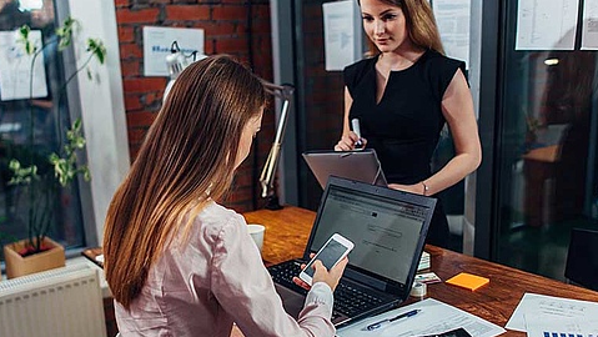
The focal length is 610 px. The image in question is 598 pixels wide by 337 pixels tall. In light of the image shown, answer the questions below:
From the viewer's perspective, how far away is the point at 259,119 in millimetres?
1122

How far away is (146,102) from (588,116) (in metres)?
1.79

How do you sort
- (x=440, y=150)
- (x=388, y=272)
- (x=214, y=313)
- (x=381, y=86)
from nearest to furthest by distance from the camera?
1. (x=214, y=313)
2. (x=388, y=272)
3. (x=381, y=86)
4. (x=440, y=150)

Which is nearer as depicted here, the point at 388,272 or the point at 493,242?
the point at 388,272

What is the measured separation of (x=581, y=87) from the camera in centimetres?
202

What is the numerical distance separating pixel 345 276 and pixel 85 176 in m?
1.63

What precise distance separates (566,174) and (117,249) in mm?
1644

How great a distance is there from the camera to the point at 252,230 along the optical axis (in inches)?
64.4

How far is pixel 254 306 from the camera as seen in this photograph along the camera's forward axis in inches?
39.5

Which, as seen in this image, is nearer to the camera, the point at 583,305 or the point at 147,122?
the point at 583,305

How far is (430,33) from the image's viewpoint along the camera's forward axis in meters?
1.91

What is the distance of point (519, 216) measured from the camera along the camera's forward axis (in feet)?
7.55

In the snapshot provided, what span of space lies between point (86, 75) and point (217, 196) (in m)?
1.84

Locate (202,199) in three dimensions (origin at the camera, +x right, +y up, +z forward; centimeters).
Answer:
(-17, -5, 105)

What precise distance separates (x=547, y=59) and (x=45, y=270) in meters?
2.09

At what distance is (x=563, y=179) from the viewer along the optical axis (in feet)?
7.09

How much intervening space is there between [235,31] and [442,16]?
3.52 feet

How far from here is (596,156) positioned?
2029mm

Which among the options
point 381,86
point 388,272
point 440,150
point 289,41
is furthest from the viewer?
point 289,41

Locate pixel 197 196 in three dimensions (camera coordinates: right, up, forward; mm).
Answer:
(-174, -48, 1044)

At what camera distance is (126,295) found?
1.09m

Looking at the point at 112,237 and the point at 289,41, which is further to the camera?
the point at 289,41

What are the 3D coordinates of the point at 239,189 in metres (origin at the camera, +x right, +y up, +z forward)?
(-0.31, -0.11, 3.13)
